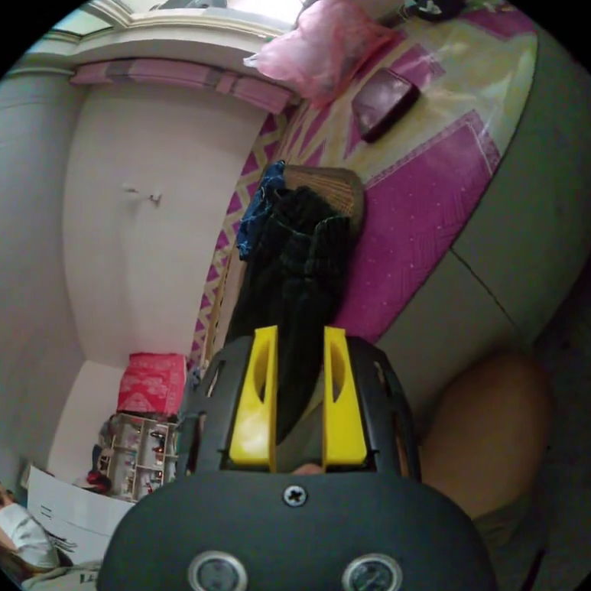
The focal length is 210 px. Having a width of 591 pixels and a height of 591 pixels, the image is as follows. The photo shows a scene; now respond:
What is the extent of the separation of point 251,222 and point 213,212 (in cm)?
169.5

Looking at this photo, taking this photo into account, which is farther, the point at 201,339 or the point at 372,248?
the point at 201,339

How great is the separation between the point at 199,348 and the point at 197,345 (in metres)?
0.066

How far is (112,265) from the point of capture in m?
2.093

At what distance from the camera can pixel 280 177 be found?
0.631m

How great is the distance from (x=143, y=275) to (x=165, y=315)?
0.624 meters

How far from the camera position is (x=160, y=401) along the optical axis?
2429mm

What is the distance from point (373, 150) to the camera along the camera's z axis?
230mm

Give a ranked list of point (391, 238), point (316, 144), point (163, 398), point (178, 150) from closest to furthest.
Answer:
point (391, 238)
point (316, 144)
point (178, 150)
point (163, 398)

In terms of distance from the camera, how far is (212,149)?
1.800 meters

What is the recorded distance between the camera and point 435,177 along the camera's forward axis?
0.444ft

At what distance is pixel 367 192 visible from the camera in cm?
21.8

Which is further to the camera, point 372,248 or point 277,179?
point 277,179

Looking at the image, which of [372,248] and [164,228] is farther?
[164,228]

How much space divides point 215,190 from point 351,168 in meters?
2.133

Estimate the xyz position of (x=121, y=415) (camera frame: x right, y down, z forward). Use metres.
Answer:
(-2.579, 1.618, 2.226)

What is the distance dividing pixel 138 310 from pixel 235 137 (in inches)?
93.94

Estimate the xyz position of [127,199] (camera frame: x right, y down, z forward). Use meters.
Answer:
(-1.770, -1.078, 1.811)

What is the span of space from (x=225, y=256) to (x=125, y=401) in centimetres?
248.0

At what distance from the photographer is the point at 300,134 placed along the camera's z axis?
2.544 feet

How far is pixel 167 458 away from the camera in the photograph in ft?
6.894

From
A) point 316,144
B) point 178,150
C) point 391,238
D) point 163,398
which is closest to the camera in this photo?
point 391,238

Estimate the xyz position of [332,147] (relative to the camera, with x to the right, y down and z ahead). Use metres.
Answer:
(0.068, -0.293, 0.377)
